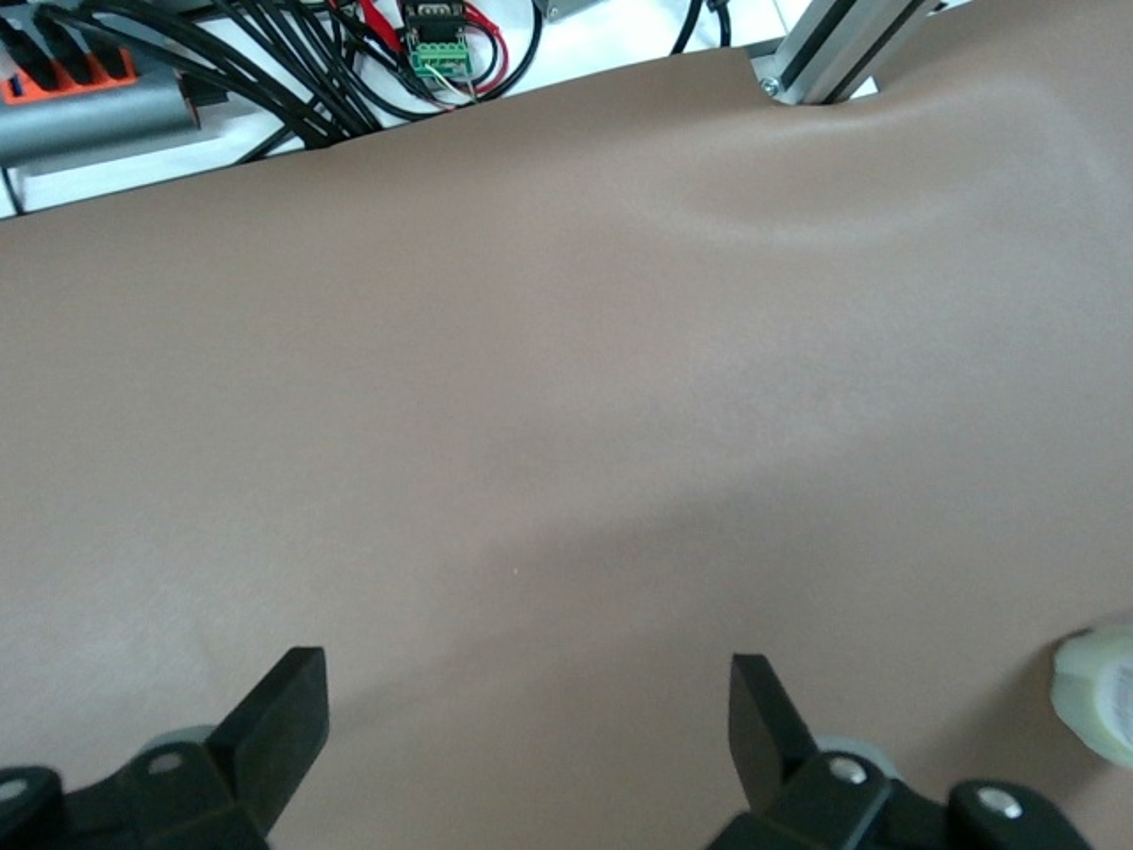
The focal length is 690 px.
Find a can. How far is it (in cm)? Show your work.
Location: (1100, 695)
Opposite edges: (1091, 629), (1091, 749)
Apparent size = 749 - 629 = 120 px
True size: about 6.4 cm
Distance = focal length * true size / apparent size = 690 * 6.4 / 120 = 36.8 cm
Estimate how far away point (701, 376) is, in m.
0.384
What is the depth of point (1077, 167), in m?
0.447
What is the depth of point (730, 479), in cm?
37.8
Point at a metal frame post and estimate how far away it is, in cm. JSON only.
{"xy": [831, 46], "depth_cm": 36.5}
